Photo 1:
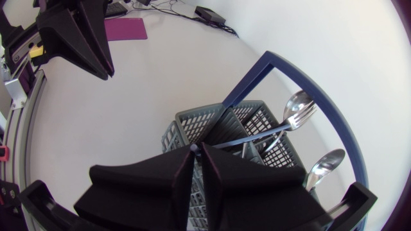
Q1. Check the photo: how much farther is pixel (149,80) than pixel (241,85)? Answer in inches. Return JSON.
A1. {"estimate_in": 7.2}

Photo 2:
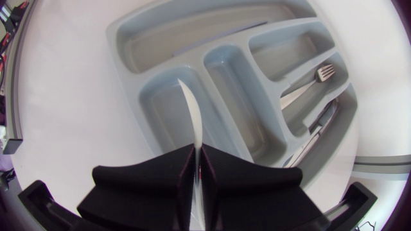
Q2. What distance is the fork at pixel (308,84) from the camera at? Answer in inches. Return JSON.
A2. {"estimate_in": 7.5}

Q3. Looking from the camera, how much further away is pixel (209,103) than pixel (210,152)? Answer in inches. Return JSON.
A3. {"estimate_in": 1.9}

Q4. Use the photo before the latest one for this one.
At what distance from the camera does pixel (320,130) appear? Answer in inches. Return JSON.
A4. {"estimate_in": 18.3}

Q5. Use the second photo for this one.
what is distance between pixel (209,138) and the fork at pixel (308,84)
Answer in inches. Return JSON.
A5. {"estimate_in": 7.5}

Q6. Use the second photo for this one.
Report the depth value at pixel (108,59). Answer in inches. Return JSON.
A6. {"estimate_in": 5.9}

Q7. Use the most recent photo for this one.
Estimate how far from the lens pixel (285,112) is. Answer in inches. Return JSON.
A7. {"estimate_in": 7.0}

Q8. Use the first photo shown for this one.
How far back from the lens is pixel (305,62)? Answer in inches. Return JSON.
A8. {"estimate_in": 19.5}

